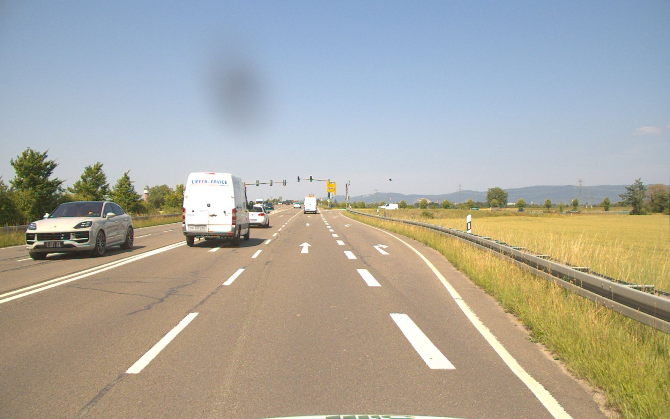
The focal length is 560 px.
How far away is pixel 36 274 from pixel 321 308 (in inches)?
300

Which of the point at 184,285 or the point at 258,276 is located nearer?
the point at 184,285

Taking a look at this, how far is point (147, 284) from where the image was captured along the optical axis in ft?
35.3

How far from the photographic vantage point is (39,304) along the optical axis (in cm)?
848

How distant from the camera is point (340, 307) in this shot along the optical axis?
28.6 feet

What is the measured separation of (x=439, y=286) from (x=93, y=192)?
45288mm

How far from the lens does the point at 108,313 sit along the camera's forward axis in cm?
796

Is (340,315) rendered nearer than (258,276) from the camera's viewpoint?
Yes

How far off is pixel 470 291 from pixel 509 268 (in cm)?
108

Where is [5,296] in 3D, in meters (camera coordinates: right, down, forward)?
(-5.52, 1.41, 9.27)

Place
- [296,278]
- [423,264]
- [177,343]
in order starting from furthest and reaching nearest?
[423,264]
[296,278]
[177,343]

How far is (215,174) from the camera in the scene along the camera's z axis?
19.9 meters

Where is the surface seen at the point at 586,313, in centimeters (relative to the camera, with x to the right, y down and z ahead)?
(271, 113, 622)

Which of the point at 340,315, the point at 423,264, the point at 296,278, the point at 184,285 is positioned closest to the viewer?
the point at 340,315

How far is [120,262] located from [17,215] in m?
25.5

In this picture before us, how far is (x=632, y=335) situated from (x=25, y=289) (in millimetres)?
9417

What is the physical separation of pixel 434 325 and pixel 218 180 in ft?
45.4

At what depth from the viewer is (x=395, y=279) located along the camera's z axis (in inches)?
472

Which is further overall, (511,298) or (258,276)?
(258,276)

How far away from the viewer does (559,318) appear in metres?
6.74

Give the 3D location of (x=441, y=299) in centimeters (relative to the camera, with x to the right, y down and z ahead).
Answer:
(171, 151, 955)

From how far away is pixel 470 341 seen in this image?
6595 mm

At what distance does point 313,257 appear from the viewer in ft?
55.0
